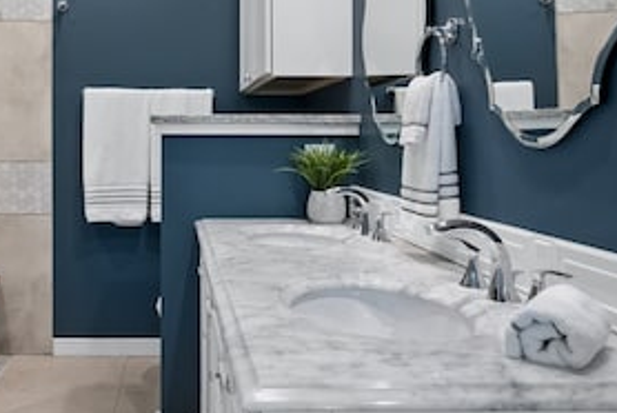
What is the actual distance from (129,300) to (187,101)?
1.09 metres

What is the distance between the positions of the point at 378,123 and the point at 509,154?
2.91 feet

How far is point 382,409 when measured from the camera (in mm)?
913

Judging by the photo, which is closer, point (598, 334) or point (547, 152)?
point (598, 334)

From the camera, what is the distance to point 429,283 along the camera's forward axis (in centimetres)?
159

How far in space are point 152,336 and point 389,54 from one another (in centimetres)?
215

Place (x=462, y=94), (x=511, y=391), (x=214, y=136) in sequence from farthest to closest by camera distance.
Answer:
(x=214, y=136) → (x=462, y=94) → (x=511, y=391)

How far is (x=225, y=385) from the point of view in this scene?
1352 millimetres

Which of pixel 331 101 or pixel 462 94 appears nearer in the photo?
pixel 462 94

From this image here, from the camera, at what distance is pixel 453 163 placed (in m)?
1.81

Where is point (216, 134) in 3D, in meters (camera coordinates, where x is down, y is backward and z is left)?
(-0.26, -2.62, 0.34)

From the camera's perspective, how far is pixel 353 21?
2.82m

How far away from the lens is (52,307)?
3.74m

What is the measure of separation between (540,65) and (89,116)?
2.65 m

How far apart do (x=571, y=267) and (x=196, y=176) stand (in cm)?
152

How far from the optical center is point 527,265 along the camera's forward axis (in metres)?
1.52

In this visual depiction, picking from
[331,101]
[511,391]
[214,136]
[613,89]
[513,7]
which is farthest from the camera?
[331,101]

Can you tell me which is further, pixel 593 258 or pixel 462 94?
pixel 462 94

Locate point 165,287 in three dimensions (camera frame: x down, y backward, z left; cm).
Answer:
(29, -264, 52)

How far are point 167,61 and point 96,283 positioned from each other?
4.00 ft

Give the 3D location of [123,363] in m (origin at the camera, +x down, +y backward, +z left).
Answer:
(0.79, -3.69, 0.94)

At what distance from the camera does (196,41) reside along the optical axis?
377 centimetres

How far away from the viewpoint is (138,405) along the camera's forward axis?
10.3 ft
